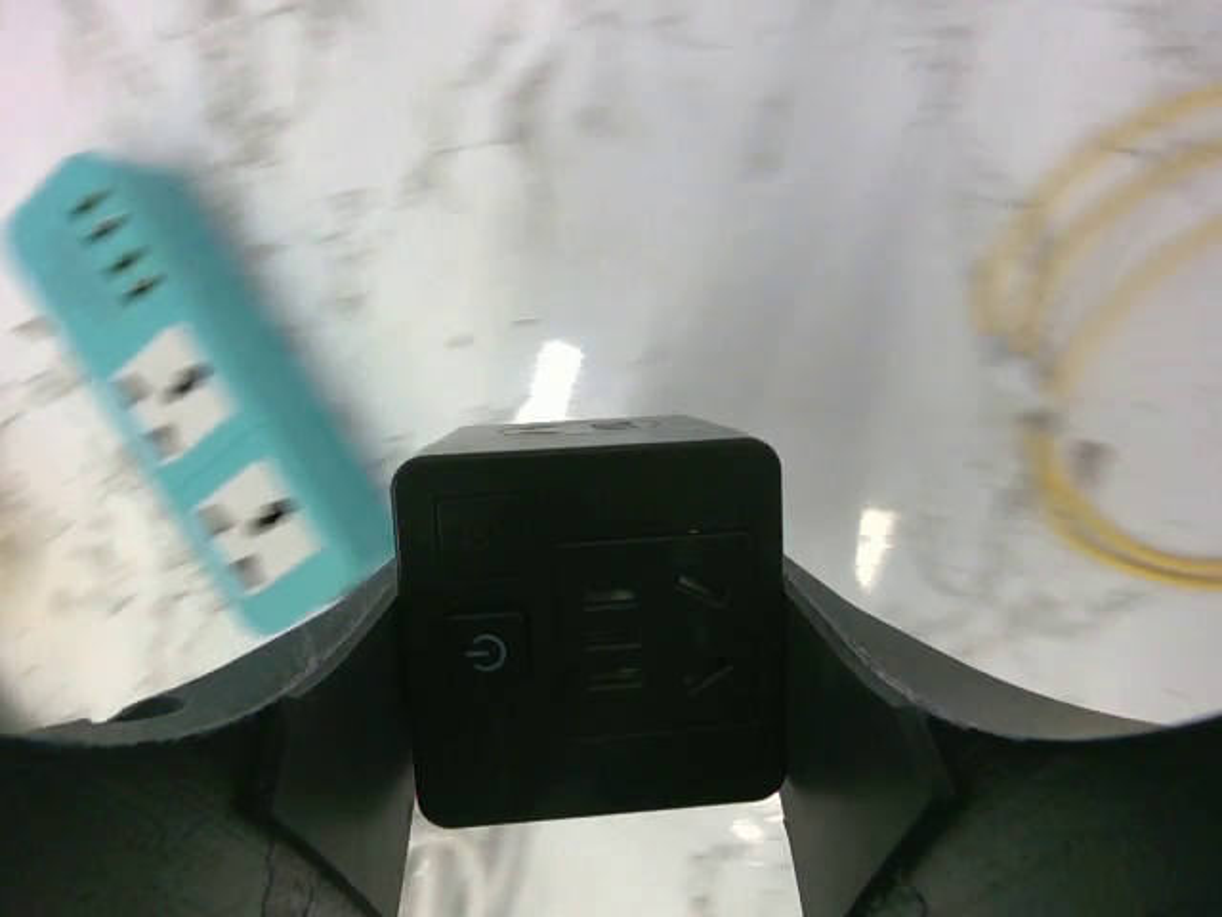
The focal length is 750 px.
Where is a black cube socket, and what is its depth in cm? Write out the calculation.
Location: (592, 600)
Edge pixels: (405, 630), (781, 606)
Apparent span = √((781 − 405)² + (630 − 606)²) = 377 px
Real span ≈ 5.8 cm
Distance from the camera = focal length × real span ÷ apparent span = 750 × 5.8 ÷ 377 = 11.5 cm
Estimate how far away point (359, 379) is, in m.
0.248
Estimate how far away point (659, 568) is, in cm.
11.5
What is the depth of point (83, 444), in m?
0.280
